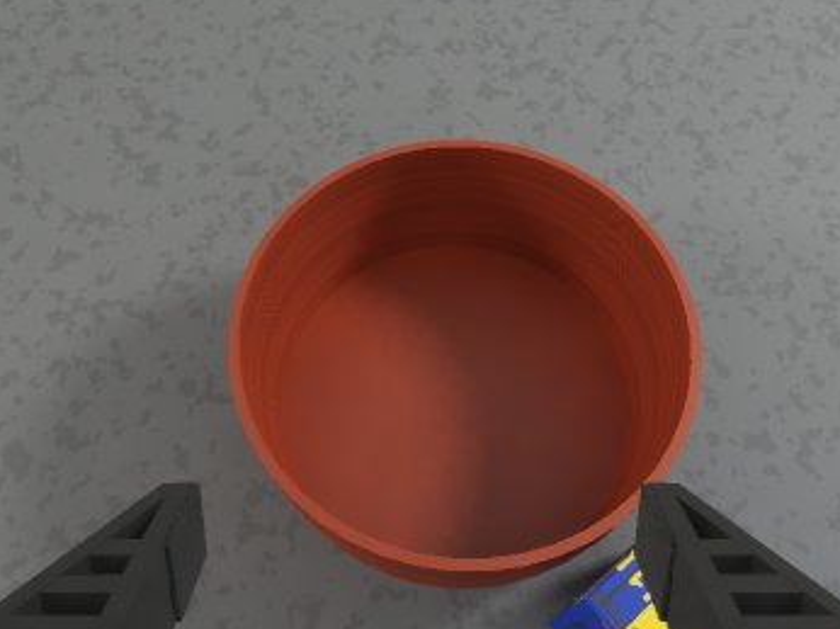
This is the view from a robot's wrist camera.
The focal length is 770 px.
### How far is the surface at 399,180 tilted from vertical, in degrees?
1 deg

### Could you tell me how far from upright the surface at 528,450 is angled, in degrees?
90 deg

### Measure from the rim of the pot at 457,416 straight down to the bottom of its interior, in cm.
4.8 cm

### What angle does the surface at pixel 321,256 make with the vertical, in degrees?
4 deg

